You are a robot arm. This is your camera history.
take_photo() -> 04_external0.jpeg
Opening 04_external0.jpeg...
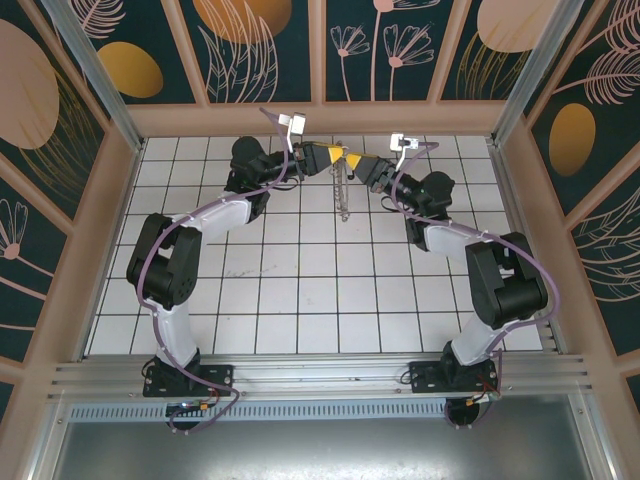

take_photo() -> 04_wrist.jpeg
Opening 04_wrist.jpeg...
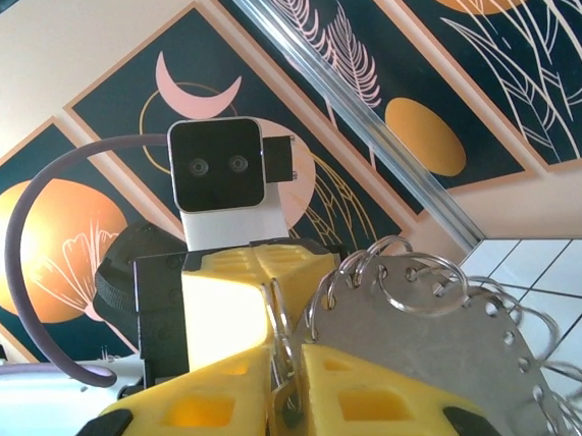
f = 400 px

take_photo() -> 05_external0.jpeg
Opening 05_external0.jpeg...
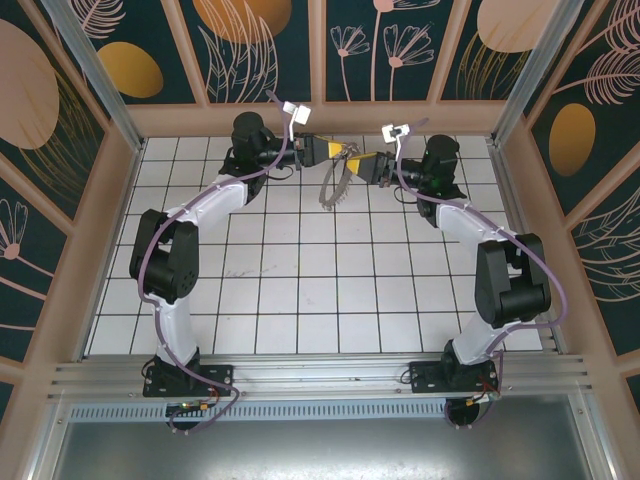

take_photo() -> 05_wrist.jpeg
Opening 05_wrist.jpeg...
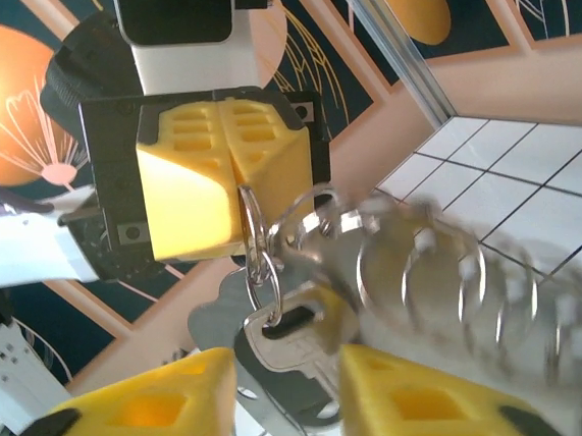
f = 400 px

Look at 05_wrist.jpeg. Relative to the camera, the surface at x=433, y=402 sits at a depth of 7 cm.
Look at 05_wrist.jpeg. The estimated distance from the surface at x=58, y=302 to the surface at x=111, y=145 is 74 cm.
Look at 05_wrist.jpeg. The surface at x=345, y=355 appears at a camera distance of 8 cm.
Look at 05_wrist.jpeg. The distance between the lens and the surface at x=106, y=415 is 6 cm.
